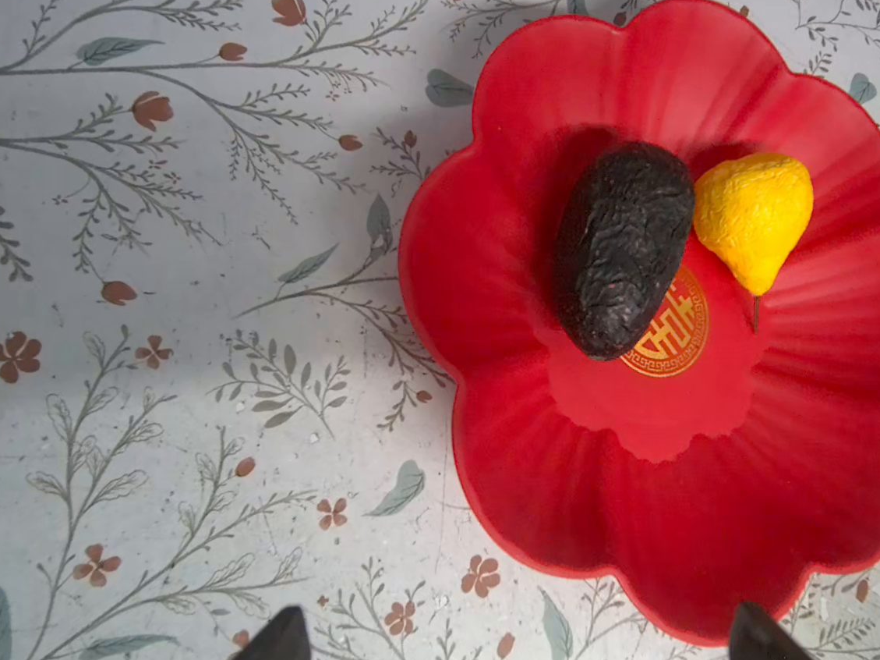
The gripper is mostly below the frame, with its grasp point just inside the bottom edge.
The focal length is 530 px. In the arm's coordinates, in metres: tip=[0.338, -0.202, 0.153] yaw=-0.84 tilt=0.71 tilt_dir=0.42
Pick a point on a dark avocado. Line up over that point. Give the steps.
Dark avocado: pixel (622, 250)
Going straight down, the gripper lands at: (429, 529)
Gap right in the picture ≈ 0.069 m
Gap up in the picture ≈ 0.104 m
Picture right, in the arm's axes = (cos(yaw), sin(yaw)) = (cos(-0.84), sin(-0.84)) = (0.667, -0.745)
Picture up, in the arm's axes = (-sin(yaw), cos(yaw)) = (0.745, 0.667)
Move = gap right · picture right + gap up · picture up = 0.069 · (0.667, -0.745) + 0.104 · (0.745, 0.667) = (0.124, 0.018) m
Target = tip + move = (0.338, -0.202) + (0.124, 0.018) = (0.462, -0.184) m
Length of the move = √(0.124² + 0.018²) = 0.125 m
Lined up before moving (within 0.02 m)? 0.125 ≥ 0.02, so no
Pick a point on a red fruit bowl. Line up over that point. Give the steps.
Red fruit bowl: pixel (659, 539)
Going straight down, the gripper lands at: (429, 529)
Gap right in the picture ≈ 0.095 m
Gap up in the picture ≈ -0.005 m
Picture right, in the arm's axes = (cos(yaw), sin(yaw)) = (cos(-0.84), sin(-0.84)) = (0.667, -0.745)
Picture up, in the arm's axes = (-sin(yaw), cos(yaw)) = (0.745, 0.667)
Move = gap right · picture right + gap up · picture up = 0.095 · (0.667, -0.745) + (-0.005) · (0.745, 0.667) = (0.060, -0.074) m
Target = tip + move = (0.338, -0.202) + (0.060, -0.074) = (0.398, -0.276) m
Length of the move = √(0.060² + (-0.074)²) = 0.095 m
Lined up before moving (within 0.02 m)? 0.095 ≥ 0.02, so no
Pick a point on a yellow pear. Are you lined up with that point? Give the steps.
Yellow pear: pixel (752, 214)
Going straight down, the gripper lands at: (429, 529)
Gap right in the picture ≈ 0.135 m
Gap up in the picture ≈ 0.126 m
Picture right, in the arm's axes = (cos(yaw), sin(yaw)) = (cos(-0.84), sin(-0.84)) = (0.667, -0.745)
Picture up, in the arm's axes = (-sin(yaw), cos(yaw)) = (0.745, 0.667)
Move = gap right · picture right + gap up · picture up = 0.135 · (0.667, -0.745) + 0.126 · (0.745, 0.667) = (0.184, -0.017) m
Target = tip + move = (0.338, -0.202) + (0.184, -0.017) = (0.522, -0.219) m
Length of the move = √(0.184² + (-0.017)²) = 0.185 m
Lined up (within 0.02 m)? 0.185 ≥ 0.02, so no
